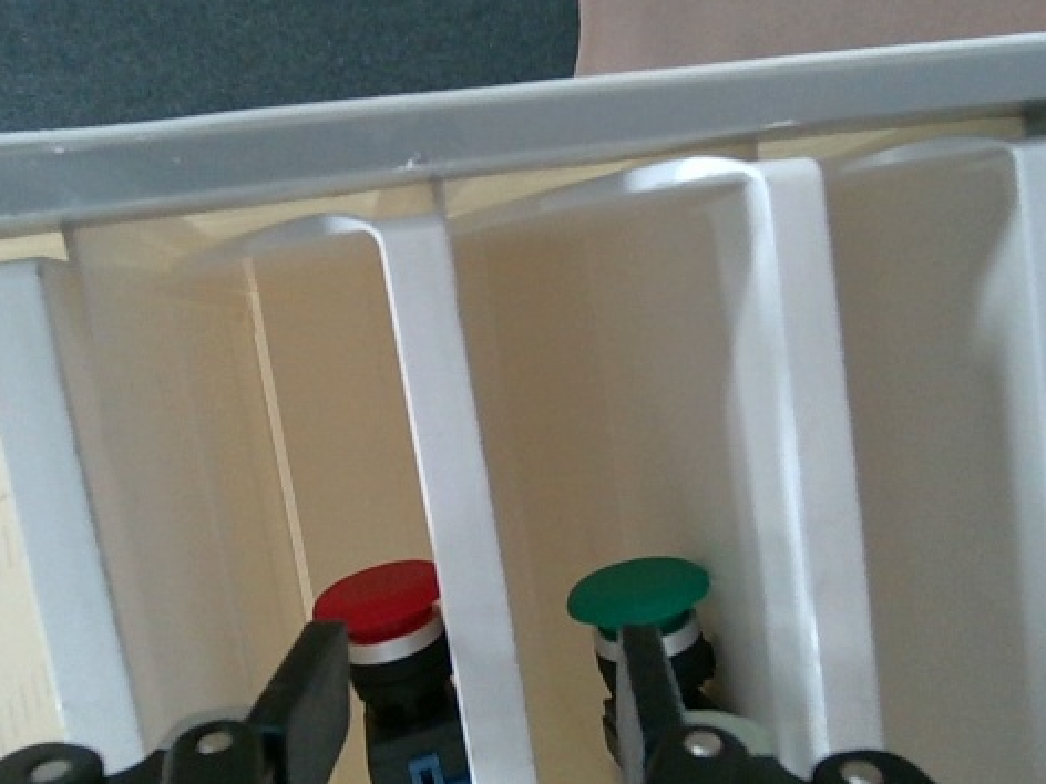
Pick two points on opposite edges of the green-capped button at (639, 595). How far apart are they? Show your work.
True span ≈ 3.9 cm
Edge pixels: (567, 602), (708, 589)
Span in pixels = √((708 − 567)² + (602 − 589)²) = 142 px
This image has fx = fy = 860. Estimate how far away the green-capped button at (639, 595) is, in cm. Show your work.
Distance from the camera = focal length × true span ÷ span in pixels = 860 × 3.9 ÷ 142 = 23.6 cm
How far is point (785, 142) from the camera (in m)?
0.165
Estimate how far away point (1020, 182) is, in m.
0.183
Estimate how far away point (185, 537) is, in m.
0.202
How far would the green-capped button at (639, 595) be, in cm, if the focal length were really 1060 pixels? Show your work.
Distance from the camera = focal length × true span ÷ span in pixels = 1060 × 3.9 ÷ 142 = 29.1 cm
